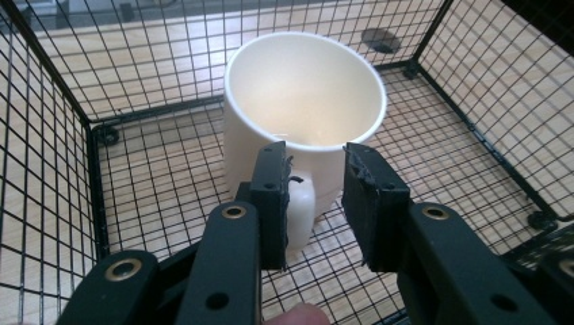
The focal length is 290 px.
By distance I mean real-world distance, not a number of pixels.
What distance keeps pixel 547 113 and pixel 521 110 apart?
0.030 meters

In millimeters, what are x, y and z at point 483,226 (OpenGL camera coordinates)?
(155, -51, -227)

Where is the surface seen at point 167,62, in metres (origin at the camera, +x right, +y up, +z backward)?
(-0.112, 0.093, -0.275)

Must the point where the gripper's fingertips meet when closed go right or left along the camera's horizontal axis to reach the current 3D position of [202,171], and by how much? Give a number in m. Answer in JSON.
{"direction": "left", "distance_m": 0.073}

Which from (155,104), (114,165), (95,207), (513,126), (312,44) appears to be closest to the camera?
(312,44)

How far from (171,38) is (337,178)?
0.798 ft

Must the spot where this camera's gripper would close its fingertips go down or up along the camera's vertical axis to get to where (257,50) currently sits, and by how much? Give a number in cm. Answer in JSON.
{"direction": "up", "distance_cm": 6.8}

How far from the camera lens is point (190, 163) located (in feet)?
0.724

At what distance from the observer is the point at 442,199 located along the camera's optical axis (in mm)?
235

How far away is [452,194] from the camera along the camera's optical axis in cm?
24.0

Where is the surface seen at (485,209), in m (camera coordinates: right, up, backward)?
(0.162, -0.038, -0.236)

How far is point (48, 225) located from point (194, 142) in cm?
10.7

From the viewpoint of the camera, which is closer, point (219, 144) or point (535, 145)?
point (219, 144)

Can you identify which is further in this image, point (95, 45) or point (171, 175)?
point (95, 45)

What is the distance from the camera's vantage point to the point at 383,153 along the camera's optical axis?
0.253 metres

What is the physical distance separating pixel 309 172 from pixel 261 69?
0.075 meters

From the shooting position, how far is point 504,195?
0.809ft

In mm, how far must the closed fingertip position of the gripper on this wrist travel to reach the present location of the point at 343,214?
113

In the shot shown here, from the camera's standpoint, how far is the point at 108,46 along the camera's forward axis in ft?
0.903

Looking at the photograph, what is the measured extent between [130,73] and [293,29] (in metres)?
0.180

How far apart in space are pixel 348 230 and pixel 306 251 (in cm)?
3.5

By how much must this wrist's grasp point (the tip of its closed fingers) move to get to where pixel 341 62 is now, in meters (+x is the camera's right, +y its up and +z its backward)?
(0.022, 0.064, -0.057)

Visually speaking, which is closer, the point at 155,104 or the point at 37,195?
the point at 37,195

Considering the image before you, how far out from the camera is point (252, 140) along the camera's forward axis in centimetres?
13.1

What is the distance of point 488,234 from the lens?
224mm

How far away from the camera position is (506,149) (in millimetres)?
276

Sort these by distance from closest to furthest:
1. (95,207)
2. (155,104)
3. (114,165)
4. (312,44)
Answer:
1. (312,44)
2. (95,207)
3. (114,165)
4. (155,104)
